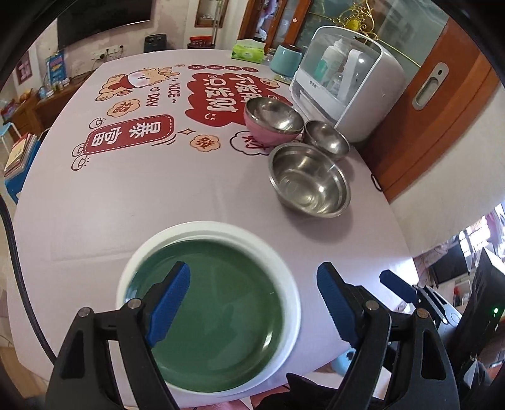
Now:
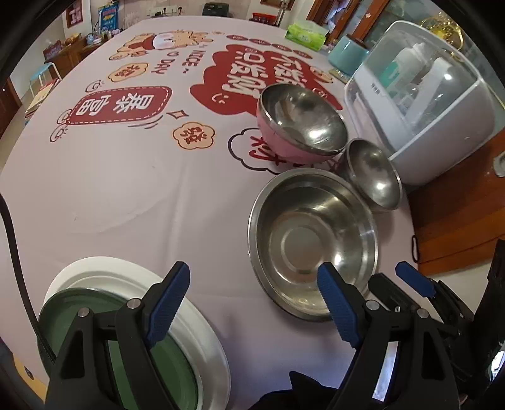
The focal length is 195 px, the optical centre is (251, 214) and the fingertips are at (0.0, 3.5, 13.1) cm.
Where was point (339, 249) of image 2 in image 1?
[320, 184]
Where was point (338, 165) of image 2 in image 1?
[303, 138]
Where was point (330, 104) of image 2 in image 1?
[285, 103]
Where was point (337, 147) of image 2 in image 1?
[299, 128]
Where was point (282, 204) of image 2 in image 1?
[278, 168]
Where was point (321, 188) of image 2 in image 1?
[297, 152]
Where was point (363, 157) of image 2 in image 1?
[316, 130]
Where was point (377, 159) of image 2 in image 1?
[326, 129]
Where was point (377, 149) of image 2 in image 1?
[324, 123]
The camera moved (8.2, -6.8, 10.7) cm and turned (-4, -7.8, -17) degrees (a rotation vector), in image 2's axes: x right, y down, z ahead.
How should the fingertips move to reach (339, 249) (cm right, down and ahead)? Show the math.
In image 1: (320, 184)
Lens distortion: small
Corrected for the turn = (320, 184) rotated by (4, 7.8, 17) degrees = (361, 195)
Disparity in y = 195 − 249 = -54 px
Pixels from centre = 195 − 214 = -19 px
Depth = (focal length × move down − pixels from centre × move ahead) ÷ disparity = (195 × (-6.8) − (-19) × 10.7) ÷ (-54) = (-1326 − (-203.3)) ÷ (-54) = -1122.7 ÷ (-54) = 20.8 cm
Right of the camera ≈ 10.3 cm
Down from the camera ≈ 4.1 cm
Offset = (right, down, depth) − fingertips = (10.3, 4.1, 20.8) − (0.0, 3.5, 13.1) = (10.3, 0.6, 7.7) cm
Between the fingers? no
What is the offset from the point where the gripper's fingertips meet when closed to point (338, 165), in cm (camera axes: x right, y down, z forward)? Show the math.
In image 1: (303, 138)
Lens distortion: too large to triangulate
Depth by eye ≈ 23.2 cm
Right of the camera ≈ 11.4 cm
Down from the camera ≈ -6.4 cm
Offset = (right, down, depth) − fingertips = (11.4, -6.4, 23.2) − (0.0, 3.5, 13.1) = (11.4, -9.9, 10.1) cm
Between the fingers? no
